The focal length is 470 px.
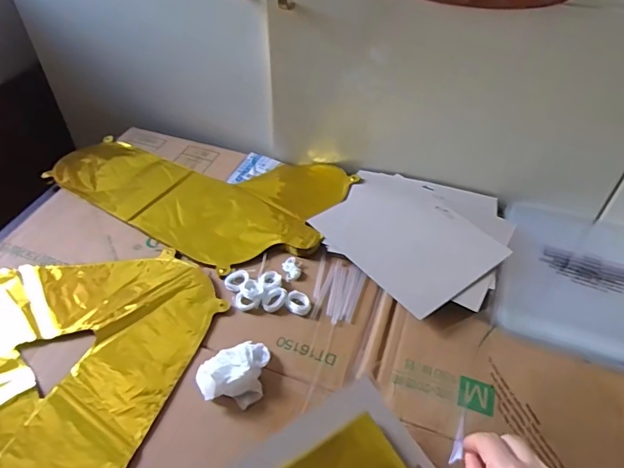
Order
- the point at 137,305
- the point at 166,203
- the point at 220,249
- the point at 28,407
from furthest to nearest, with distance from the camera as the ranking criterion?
the point at 166,203, the point at 220,249, the point at 137,305, the point at 28,407

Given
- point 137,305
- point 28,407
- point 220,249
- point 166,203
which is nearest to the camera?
point 28,407

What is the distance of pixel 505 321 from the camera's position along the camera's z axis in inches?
20.25

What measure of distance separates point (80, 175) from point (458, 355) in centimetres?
57.2

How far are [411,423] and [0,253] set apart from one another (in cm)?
52.2

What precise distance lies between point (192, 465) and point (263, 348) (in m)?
0.12

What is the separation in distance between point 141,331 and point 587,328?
1.583 feet

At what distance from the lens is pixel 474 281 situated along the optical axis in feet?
1.76

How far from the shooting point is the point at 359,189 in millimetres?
651

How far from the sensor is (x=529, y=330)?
51.1cm

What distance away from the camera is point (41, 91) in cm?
102.0

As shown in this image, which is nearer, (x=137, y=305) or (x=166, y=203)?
(x=137, y=305)

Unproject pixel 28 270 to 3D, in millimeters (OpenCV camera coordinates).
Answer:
(-330, 42, 549)

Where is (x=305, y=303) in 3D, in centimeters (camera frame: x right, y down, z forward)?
(-0.7, 7.8, 52.3)

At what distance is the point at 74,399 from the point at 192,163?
378mm

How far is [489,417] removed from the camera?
43.9 cm

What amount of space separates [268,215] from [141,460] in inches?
12.42

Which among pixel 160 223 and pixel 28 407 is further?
pixel 160 223

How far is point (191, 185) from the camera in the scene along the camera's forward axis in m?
0.66

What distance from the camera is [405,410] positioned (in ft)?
1.44

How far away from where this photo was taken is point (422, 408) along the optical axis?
1.454 ft

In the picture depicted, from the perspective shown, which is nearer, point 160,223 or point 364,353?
point 364,353

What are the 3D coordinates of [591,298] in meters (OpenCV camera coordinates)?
(0.321, 0.074, 0.540)
